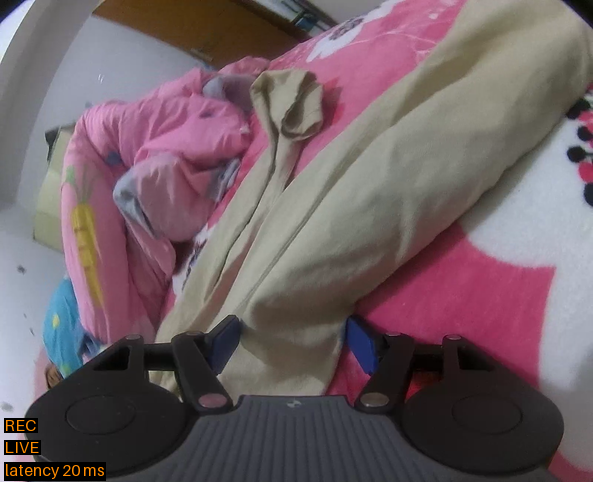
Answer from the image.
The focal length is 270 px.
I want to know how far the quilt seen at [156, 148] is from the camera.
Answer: 21.1 inches.
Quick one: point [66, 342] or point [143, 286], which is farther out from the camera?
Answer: Point [66, 342].
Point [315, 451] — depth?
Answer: 1.7 inches.
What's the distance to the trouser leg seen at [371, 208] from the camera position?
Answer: 5.0 inches.
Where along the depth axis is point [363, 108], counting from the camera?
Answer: 11.4 inches.
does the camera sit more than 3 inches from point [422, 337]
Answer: Yep.
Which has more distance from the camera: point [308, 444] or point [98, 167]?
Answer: Point [98, 167].
